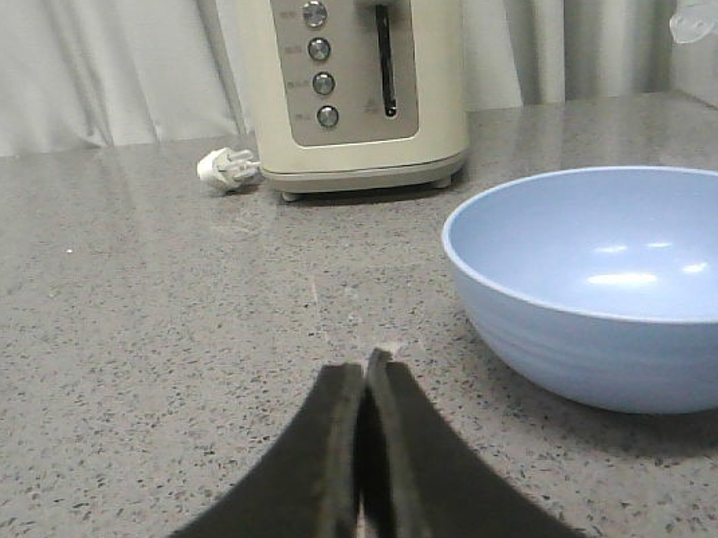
Depth of the spot at pixel (129,93) minus depth of the cream toaster at (354,71)? (in millimeters) Answer: 274 mm
Camera-to-white plug at (228,167) range? (in millimeters) Answer: 491 mm
Compute the depth of the spot at pixel (372,23) in camera coordinates. (in millimeters) Answer: 392 mm
Camera distance of the spot at pixel (505,230)? (in millimeters) Answer: 285 mm
Which sits closer to the camera, the spot at pixel (161,285) or the spot at pixel (270,391), in this frame? Answer: the spot at pixel (270,391)
Checking: how far is the spot at pixel (129,93) from the white plug at (228,167)? (in millimeters) Answer: 257 mm
So how far away from us is the spot at pixel (623,277) in this picture? (in millimeters) Answer: 292 mm
i need the depth for the spot at pixel (324,18)
(in millimeters) Answer: 392 mm
